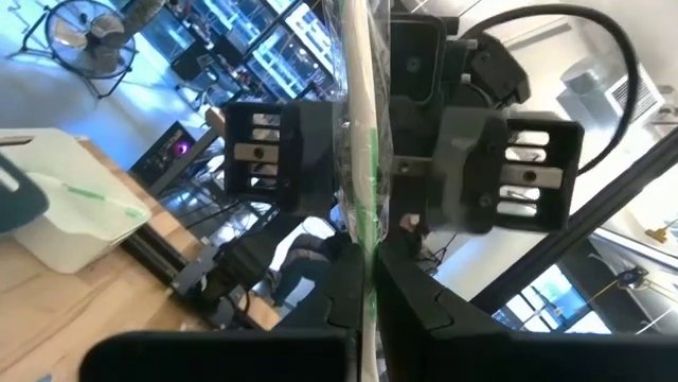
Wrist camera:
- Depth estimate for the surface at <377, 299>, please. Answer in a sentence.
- I'd estimate 0.3 ft.
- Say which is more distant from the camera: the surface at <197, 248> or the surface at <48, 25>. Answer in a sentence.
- The surface at <48, 25> is the more distant one.
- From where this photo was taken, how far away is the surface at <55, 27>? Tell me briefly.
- About 8.5 ft from the camera.
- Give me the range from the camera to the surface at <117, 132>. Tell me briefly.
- About 8.2 ft from the camera.
